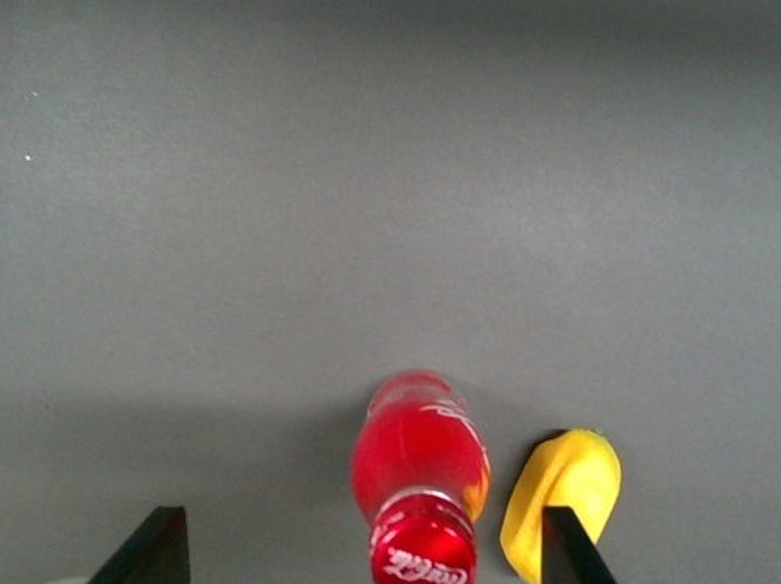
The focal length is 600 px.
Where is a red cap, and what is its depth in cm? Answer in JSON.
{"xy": [424, 536], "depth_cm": 14.8}
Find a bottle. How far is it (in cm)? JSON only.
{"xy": [421, 463], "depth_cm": 18.5}
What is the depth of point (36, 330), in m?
0.33
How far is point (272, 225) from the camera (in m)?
0.33
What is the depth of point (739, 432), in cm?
33.1
